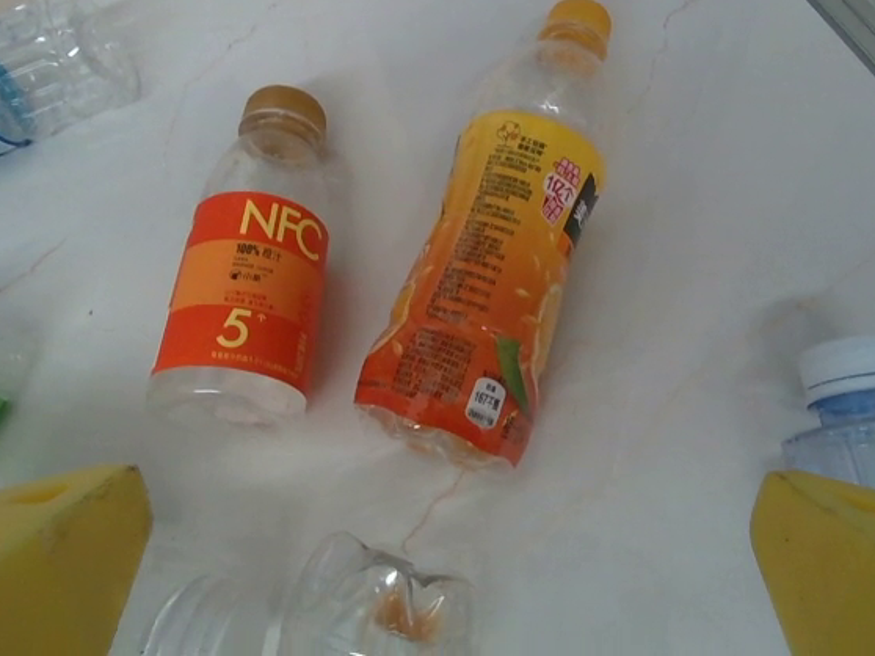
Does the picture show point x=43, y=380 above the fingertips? Yes.
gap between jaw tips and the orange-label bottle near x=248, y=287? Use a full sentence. The orange-label bottle near x=248, y=287 sits 6.1 in from the gripper's fingertips.
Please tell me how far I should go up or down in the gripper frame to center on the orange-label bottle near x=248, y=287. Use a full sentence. For the arm to point straight at the orange-label bottle near x=248, y=287, its up/down shift in the gripper's frame is 1.3 in down.
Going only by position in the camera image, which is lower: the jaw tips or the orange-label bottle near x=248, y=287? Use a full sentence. The jaw tips are lower in the camera image.
